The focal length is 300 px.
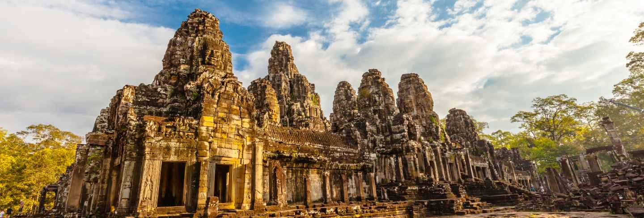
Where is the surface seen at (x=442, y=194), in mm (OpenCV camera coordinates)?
(7409, 5251, 18688)

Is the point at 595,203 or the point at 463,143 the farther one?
the point at 463,143

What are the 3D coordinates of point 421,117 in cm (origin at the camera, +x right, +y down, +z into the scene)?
(1008, 81, 3067)

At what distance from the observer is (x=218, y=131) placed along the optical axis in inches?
435

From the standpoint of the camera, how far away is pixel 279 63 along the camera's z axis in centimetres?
4341

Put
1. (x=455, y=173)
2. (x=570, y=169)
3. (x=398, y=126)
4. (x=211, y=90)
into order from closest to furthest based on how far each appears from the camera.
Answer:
(x=211, y=90) < (x=398, y=126) < (x=455, y=173) < (x=570, y=169)

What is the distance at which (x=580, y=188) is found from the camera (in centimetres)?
2097

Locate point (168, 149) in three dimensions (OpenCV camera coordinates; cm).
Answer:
(-509, 133, 1007)

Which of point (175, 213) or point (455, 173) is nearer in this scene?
point (175, 213)

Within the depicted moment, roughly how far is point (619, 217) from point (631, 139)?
4424cm

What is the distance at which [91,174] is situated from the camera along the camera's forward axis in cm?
1038

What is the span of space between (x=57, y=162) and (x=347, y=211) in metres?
29.0

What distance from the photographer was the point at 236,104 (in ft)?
38.8

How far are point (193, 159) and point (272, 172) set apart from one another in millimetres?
3873

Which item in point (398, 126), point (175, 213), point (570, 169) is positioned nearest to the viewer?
point (175, 213)

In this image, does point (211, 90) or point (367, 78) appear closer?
point (211, 90)

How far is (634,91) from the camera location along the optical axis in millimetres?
36188

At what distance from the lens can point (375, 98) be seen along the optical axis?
25.5 meters

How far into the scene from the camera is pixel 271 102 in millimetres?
28766

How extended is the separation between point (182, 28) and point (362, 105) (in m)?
15.2

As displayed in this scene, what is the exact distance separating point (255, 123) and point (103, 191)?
5.50 meters

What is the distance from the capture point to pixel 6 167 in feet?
76.6

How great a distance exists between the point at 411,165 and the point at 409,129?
10.9 feet
